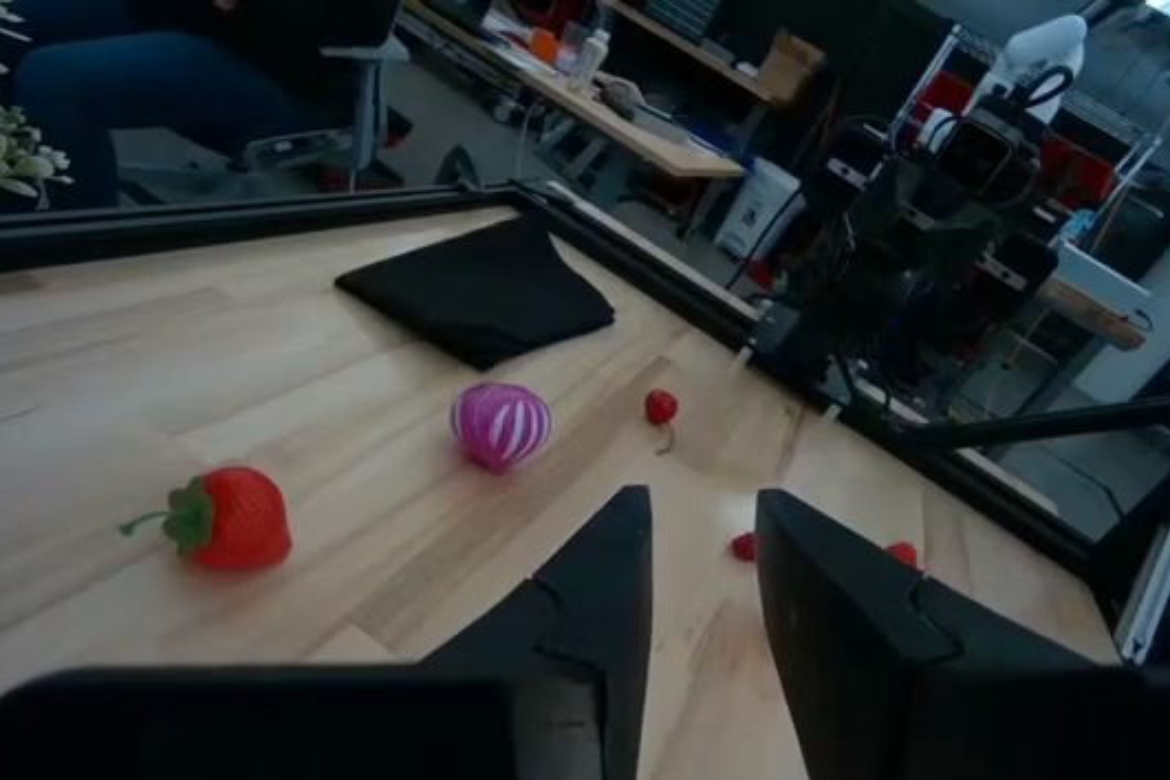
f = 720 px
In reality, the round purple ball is 2.0 inches wide.
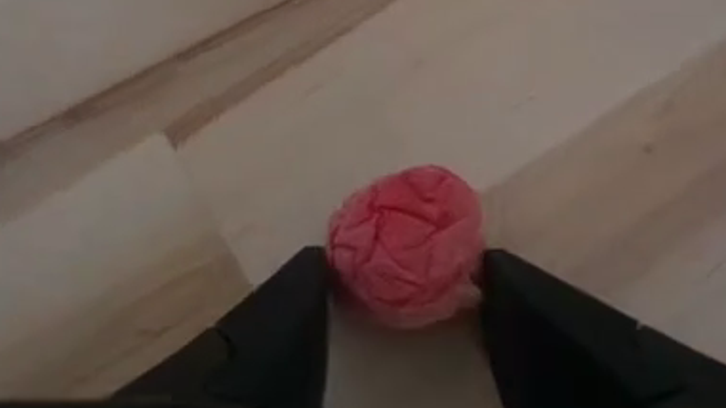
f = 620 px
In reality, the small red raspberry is 1.0 inches wide.
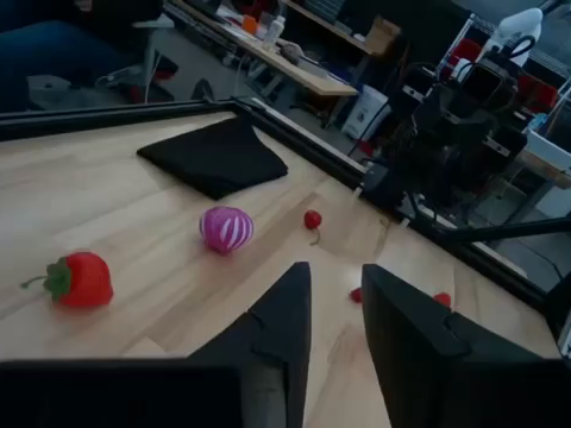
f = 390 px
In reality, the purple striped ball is 2.1 inches wide.
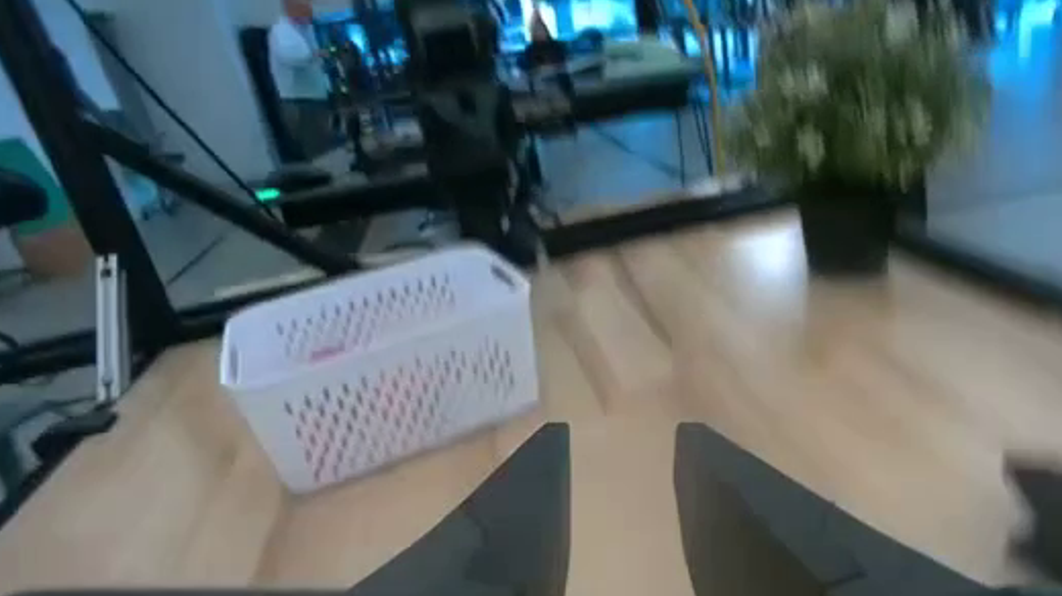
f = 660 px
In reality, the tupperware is 6.9 inches wide.
